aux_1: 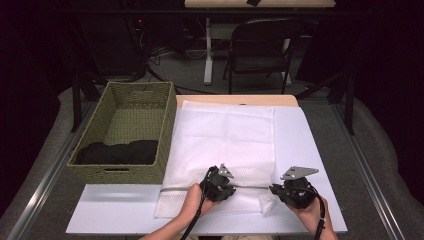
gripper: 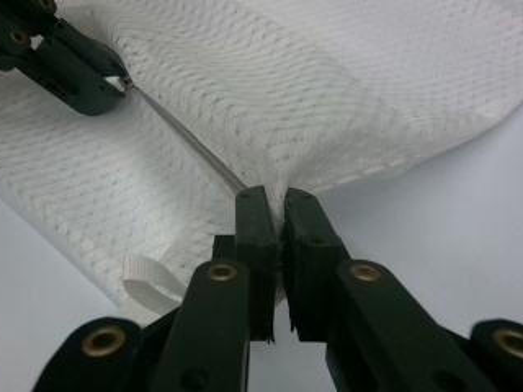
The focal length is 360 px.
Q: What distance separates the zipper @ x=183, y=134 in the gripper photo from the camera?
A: 165 millimeters.
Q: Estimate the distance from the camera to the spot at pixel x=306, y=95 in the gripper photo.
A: 153 millimeters.
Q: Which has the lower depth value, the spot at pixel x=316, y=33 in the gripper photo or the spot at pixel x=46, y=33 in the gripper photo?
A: The spot at pixel x=46, y=33 in the gripper photo.
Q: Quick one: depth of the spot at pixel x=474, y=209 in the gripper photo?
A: 172 millimeters.
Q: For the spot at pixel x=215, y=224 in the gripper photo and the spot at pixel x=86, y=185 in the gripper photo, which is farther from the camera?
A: The spot at pixel x=86, y=185 in the gripper photo.
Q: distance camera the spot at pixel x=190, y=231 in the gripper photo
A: 142 millimeters.
